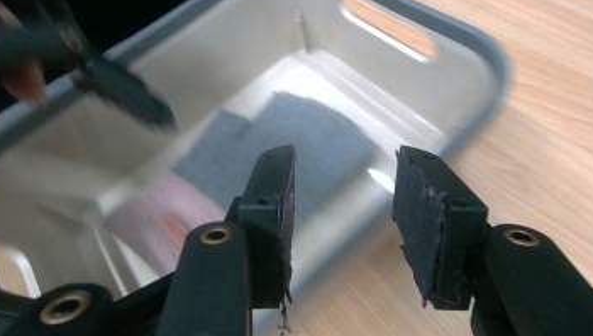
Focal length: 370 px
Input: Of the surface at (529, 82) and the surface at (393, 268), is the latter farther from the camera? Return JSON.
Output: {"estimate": false}
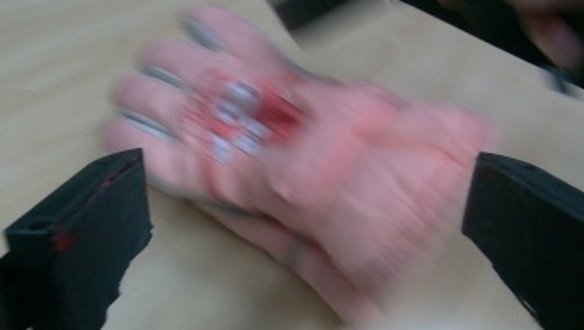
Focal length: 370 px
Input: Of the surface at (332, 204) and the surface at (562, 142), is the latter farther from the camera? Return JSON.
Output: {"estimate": true}
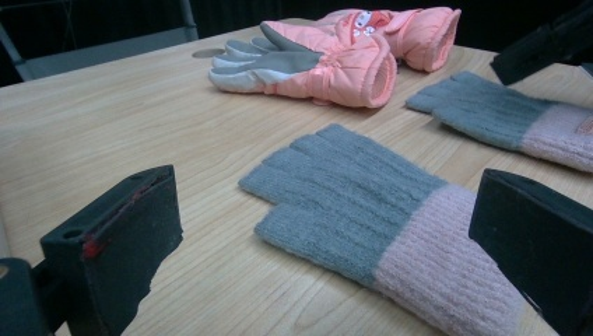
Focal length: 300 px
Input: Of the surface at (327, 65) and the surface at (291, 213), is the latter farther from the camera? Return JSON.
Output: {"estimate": false}
